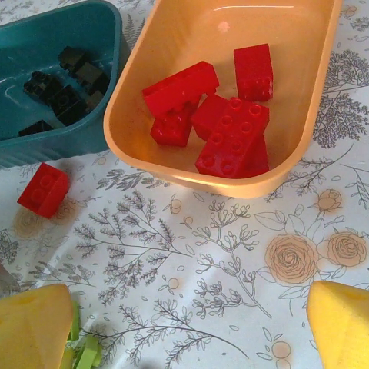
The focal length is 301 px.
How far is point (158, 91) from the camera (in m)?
0.25
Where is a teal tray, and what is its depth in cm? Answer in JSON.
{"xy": [7, 85], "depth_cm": 39.7}
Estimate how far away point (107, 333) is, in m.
0.25
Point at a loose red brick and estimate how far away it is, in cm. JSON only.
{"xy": [44, 190], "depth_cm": 29.5}
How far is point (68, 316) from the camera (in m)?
0.09
